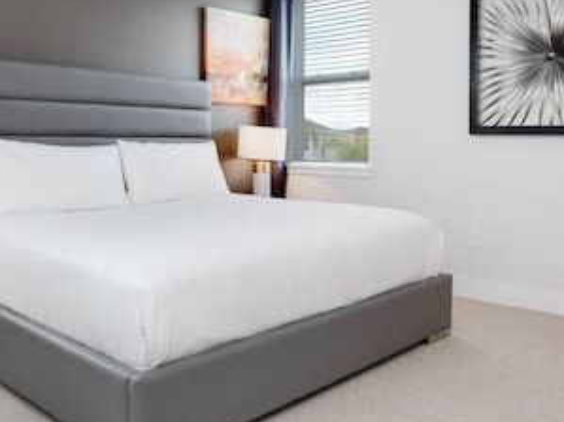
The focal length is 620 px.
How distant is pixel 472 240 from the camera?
14.1 ft

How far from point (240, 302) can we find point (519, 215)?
2497mm

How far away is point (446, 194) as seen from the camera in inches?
173

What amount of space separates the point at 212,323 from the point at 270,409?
0.48 m

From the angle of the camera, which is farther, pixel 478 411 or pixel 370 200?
pixel 370 200

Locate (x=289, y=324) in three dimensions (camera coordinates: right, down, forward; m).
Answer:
(0.03, 0.44, 2.48)

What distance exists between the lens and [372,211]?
331 centimetres

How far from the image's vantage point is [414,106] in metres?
4.52

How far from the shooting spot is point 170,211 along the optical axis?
11.4ft

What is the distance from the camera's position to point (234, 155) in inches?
206

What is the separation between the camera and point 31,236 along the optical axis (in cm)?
267

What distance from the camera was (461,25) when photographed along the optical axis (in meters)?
4.21

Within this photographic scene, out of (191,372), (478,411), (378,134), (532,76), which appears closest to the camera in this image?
(191,372)

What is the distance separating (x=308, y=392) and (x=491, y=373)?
37.2 inches

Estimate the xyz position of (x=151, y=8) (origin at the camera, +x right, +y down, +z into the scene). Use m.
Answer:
(-0.96, -1.51, 4.50)

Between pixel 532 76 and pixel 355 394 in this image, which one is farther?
pixel 532 76

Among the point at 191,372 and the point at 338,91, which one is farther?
the point at 338,91

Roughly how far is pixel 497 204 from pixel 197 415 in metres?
2.75

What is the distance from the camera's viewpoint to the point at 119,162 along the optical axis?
3.90 meters

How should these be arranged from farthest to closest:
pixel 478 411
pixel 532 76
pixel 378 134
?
pixel 378 134
pixel 532 76
pixel 478 411

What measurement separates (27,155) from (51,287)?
4.61 feet

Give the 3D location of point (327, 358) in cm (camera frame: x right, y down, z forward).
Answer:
(19, 61, 263)

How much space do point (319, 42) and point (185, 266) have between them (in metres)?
3.50
